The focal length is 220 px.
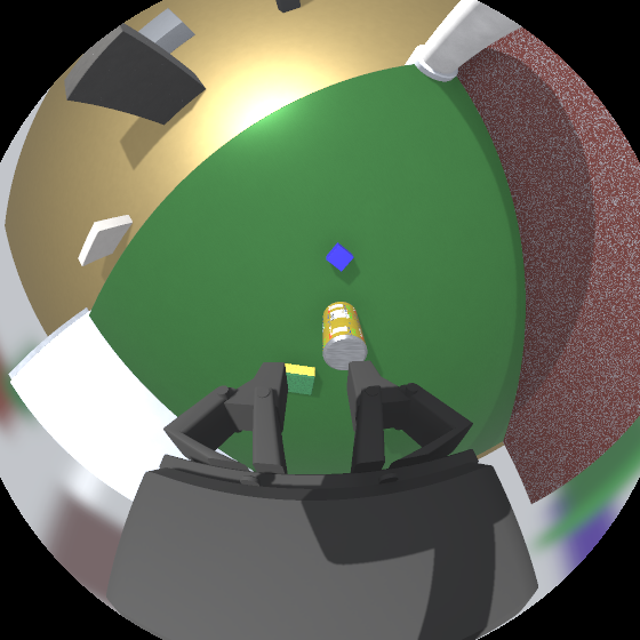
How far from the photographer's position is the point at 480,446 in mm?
753

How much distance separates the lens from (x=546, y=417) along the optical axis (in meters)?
0.372

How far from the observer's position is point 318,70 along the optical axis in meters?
0.691

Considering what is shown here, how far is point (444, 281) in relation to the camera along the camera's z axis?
38.6cm

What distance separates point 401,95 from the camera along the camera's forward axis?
0.719 feet

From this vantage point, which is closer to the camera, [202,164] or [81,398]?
[202,164]

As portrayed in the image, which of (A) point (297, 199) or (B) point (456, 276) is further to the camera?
(B) point (456, 276)

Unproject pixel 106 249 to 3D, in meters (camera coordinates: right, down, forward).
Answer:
(-1.627, -0.536, 1.072)

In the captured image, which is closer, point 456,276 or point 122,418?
point 456,276

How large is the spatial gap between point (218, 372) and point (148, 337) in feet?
0.729

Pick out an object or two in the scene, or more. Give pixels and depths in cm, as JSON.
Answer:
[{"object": "can", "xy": [342, 336], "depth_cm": 30.6}, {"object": "cube", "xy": [340, 256], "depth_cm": 34.0}, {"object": "sponge", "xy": [300, 378], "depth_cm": 45.9}]

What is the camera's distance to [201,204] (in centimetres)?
32.0

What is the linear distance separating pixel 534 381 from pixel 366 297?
615 mm

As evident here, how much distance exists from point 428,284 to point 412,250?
0.075m

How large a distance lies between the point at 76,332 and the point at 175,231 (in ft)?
1.646

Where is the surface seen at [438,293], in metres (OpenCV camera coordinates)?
(0.236, -0.054, 0.397)

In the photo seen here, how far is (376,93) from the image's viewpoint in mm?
222

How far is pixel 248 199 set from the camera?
32.1 cm
